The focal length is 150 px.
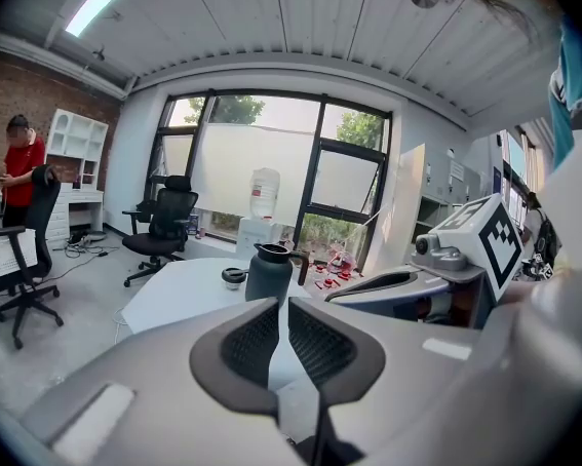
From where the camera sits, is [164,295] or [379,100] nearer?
[164,295]

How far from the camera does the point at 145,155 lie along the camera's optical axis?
1.694 meters

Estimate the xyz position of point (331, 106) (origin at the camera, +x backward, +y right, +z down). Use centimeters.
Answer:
(-165.6, 55.1, -165.3)

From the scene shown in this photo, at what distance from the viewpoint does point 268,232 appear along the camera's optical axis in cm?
133.6

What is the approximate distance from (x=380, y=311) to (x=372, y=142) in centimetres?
226.6

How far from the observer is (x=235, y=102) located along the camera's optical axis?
1.702 m

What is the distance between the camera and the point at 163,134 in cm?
179.1

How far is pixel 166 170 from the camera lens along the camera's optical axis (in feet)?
6.502

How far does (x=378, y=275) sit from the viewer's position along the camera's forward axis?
0.163 metres

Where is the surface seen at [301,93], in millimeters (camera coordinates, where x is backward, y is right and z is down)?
(-1591, 161, -1804)

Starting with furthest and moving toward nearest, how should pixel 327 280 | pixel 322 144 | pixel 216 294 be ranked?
pixel 322 144 → pixel 327 280 → pixel 216 294

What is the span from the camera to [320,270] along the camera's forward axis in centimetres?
150.1

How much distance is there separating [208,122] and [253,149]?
0.887 m

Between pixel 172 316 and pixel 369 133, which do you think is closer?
pixel 172 316

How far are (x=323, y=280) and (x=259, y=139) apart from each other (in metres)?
1.814

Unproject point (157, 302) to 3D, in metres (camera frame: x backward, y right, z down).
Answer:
(-0.343, -0.383, 0.209)

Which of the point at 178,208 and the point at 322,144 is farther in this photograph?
the point at 322,144

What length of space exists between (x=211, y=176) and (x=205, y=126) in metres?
0.777

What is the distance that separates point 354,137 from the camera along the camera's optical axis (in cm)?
172.9

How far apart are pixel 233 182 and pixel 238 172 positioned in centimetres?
13.9

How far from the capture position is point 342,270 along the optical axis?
64.17 inches

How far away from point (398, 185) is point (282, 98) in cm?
180.1

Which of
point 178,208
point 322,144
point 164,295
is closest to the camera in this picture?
point 164,295
